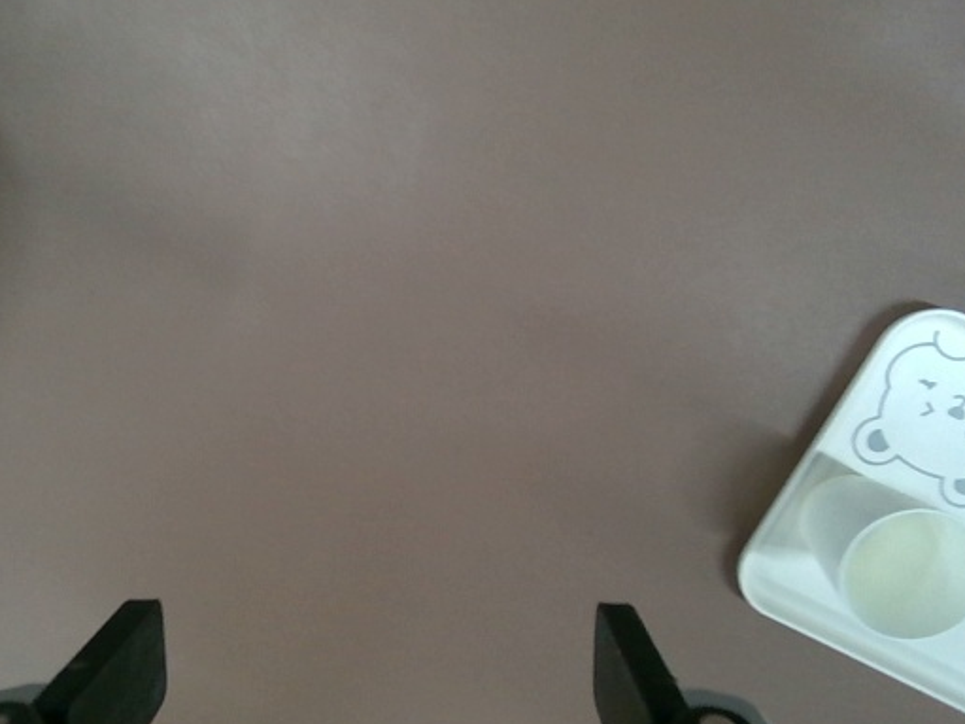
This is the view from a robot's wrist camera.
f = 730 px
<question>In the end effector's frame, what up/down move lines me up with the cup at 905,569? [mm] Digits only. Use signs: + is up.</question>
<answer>-69</answer>
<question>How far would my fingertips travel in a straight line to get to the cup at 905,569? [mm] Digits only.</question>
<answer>358</answer>
